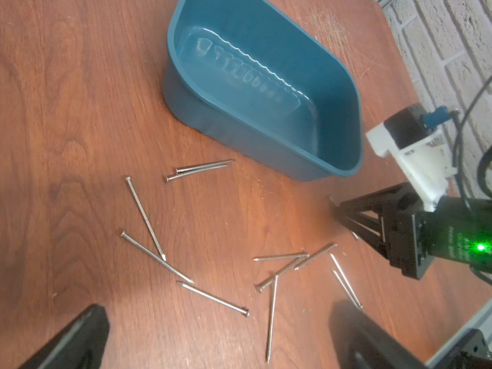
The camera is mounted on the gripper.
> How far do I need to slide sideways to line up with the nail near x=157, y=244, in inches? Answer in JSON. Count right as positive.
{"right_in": -2.2}
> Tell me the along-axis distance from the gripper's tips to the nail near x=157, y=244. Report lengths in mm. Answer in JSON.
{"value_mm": 95}
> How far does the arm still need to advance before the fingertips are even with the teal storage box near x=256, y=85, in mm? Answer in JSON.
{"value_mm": 272}
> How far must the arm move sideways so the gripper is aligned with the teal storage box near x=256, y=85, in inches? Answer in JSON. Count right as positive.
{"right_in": 1.8}
